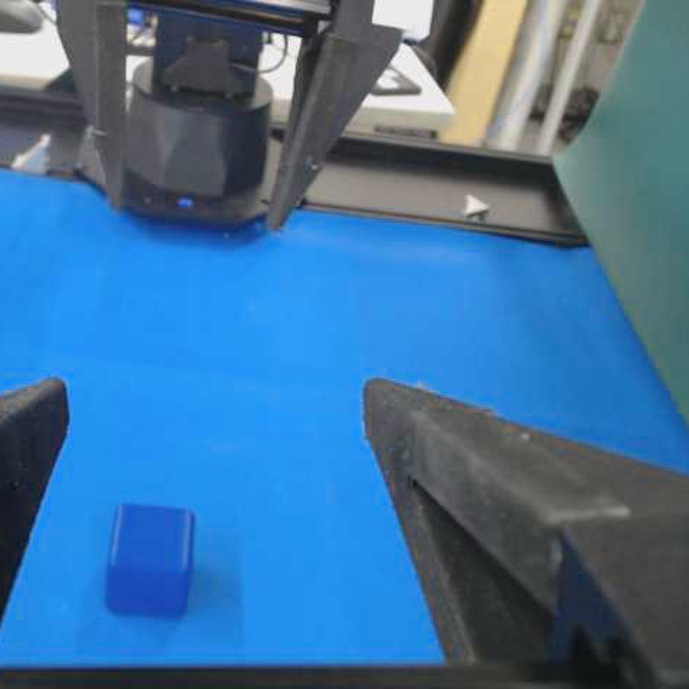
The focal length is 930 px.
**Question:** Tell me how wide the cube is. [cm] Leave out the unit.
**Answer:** 3.9

